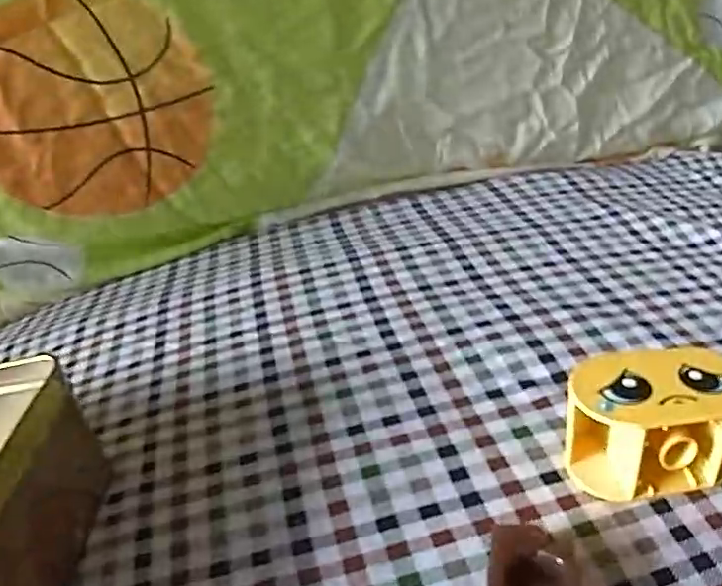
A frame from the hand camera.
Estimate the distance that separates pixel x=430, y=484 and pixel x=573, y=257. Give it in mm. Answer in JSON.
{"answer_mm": 182}

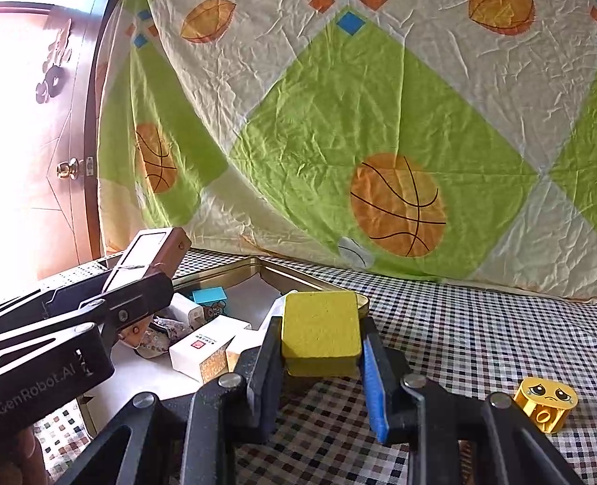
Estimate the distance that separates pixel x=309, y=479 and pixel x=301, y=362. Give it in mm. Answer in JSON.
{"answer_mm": 116}

